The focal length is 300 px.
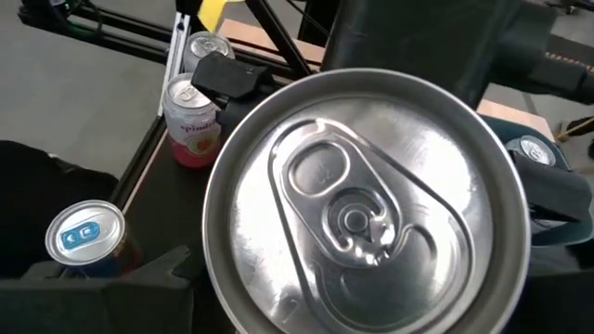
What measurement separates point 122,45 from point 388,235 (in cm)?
57.1

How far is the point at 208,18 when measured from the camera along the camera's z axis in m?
0.440

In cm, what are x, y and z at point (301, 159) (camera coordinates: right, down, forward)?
(0.0, -0.2, 7.4)

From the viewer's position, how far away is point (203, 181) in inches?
16.44

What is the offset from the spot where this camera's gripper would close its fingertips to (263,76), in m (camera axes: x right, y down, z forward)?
(-0.029, -0.064, 0.040)

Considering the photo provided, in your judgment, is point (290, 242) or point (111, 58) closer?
point (290, 242)

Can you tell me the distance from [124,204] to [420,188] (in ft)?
1.286

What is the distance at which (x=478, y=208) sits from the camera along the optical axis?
67 mm

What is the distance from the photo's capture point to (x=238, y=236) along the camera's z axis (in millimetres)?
72

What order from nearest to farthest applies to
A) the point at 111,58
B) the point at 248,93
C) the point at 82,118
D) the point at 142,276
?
the point at 142,276 < the point at 248,93 < the point at 82,118 < the point at 111,58

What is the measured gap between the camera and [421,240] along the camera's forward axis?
0.067 m

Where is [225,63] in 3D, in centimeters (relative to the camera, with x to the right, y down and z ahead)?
(-3.7, -5.3, 15.2)

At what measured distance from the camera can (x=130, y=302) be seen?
4.3 cm

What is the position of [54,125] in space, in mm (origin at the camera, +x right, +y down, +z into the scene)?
(-1037, -180, 1266)

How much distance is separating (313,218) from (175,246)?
13.43 inches

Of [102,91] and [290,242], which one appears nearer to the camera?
[290,242]

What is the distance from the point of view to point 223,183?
74mm

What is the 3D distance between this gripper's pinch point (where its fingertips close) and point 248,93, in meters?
0.074

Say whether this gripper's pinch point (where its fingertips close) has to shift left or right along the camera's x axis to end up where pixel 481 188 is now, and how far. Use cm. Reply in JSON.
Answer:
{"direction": "right", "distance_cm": 3.0}

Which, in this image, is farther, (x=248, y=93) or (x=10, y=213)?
(x=10, y=213)

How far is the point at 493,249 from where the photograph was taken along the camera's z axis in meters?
0.066

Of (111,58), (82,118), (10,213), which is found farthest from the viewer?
(111,58)

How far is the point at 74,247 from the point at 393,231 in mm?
245

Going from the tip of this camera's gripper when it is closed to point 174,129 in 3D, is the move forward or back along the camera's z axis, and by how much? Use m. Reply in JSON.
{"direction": "forward", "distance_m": 0.245}

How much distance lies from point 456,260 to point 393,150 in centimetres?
2.8

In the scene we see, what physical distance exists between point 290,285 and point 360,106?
0.046 metres

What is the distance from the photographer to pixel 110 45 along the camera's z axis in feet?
1.627
